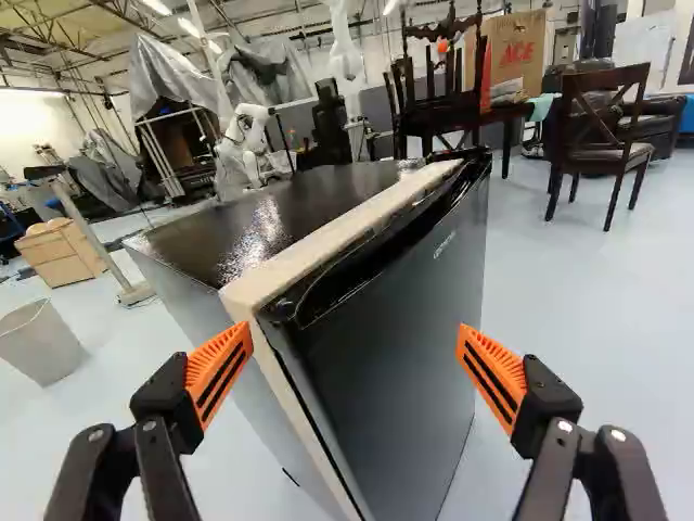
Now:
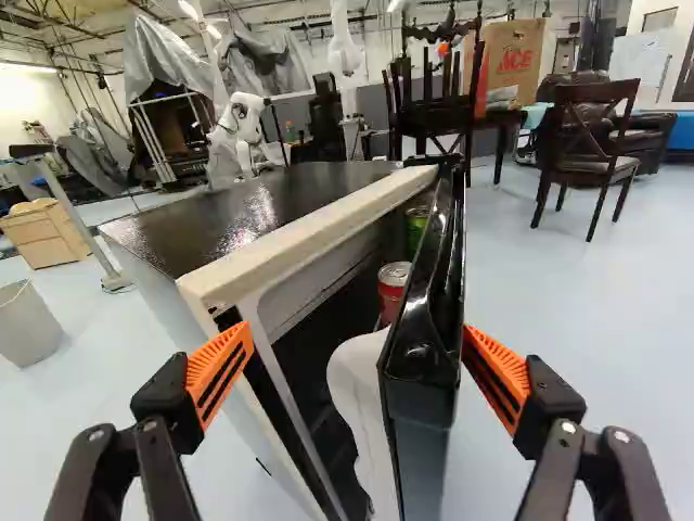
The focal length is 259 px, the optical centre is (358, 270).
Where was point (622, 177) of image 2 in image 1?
[637, 163]
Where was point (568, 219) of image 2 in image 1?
[584, 210]
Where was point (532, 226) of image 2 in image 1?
[547, 219]
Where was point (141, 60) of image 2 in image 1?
[145, 79]
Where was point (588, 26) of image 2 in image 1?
[588, 14]
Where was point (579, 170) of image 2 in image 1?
[592, 159]
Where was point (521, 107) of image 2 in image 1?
[527, 100]
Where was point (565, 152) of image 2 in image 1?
[576, 142]
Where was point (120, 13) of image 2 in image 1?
[123, 35]
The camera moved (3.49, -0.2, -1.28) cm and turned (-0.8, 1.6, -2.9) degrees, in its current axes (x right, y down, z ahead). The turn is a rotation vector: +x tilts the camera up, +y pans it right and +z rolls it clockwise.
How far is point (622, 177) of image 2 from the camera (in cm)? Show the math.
Same point in image 1: (637, 163)
Lens distortion: too large to triangulate
Depth ≈ 162.3 cm
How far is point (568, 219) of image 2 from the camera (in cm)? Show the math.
Same point in image 1: (584, 210)
Lens distortion: small
With the camera's turn undone = (584, 210) rotated by (0.8, -1.6, 2.9) degrees = (575, 219)
Shift in x = 575 − 568 = 7 px, too small to triangulate
Depth ≈ 198.4 cm
